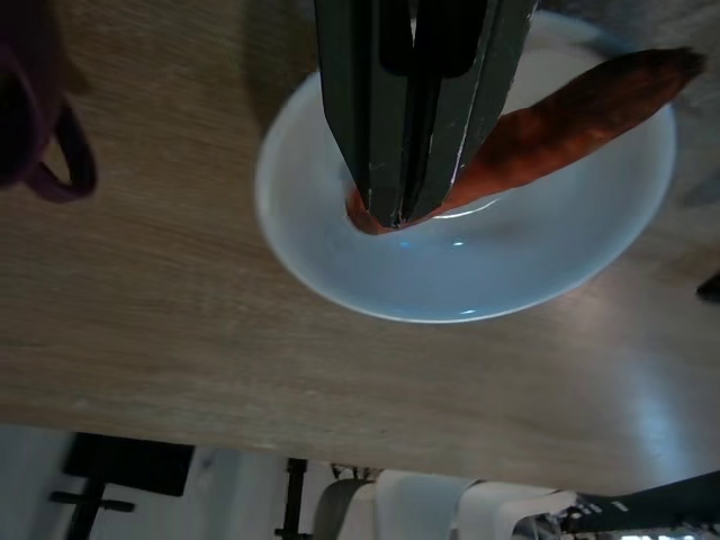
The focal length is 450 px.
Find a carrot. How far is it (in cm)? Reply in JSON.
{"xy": [533, 141], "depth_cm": 14.2}
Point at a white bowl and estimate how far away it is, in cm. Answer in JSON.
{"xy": [498, 259], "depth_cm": 22.5}
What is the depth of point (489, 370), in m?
0.392
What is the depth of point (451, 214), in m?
0.228
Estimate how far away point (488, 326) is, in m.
0.334
